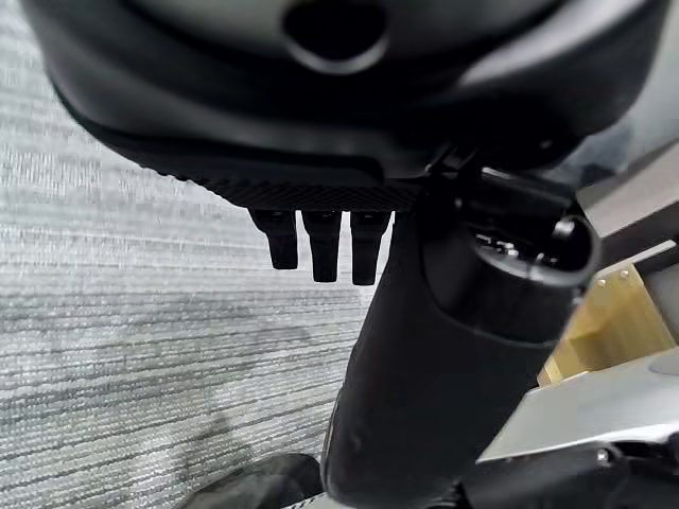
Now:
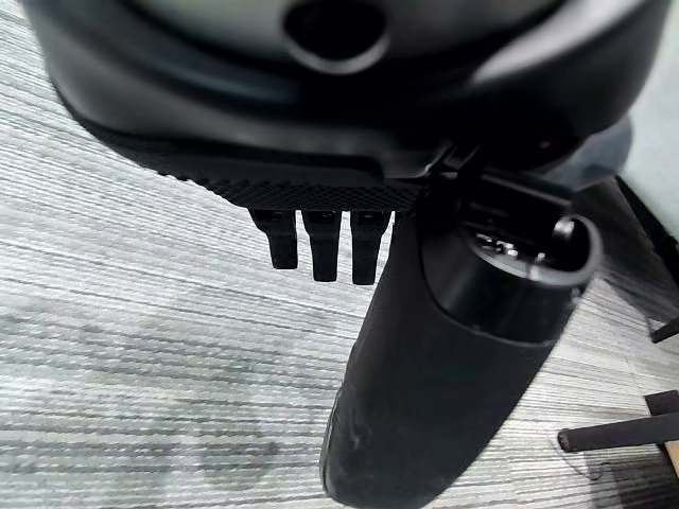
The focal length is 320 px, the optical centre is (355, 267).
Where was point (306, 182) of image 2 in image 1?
on the gripper
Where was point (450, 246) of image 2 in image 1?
on the gripper
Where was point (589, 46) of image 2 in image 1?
on the gripper
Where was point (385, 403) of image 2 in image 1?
on the gripper
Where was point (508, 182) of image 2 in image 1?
on the gripper
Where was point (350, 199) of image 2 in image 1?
on the gripper
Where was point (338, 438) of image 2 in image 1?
on the gripper
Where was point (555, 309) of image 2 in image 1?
on the gripper
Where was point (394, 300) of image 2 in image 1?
on the gripper
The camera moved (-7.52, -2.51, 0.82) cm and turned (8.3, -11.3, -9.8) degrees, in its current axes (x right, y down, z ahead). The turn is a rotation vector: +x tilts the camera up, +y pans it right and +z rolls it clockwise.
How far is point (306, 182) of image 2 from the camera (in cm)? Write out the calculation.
In image 1: it moves with the camera, so can't triangulate
Depth by eye ≈ 6.6 cm
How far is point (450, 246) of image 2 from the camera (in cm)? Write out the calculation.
In image 1: it moves with the camera, so can't triangulate
Depth by eye ≈ 5.3 cm
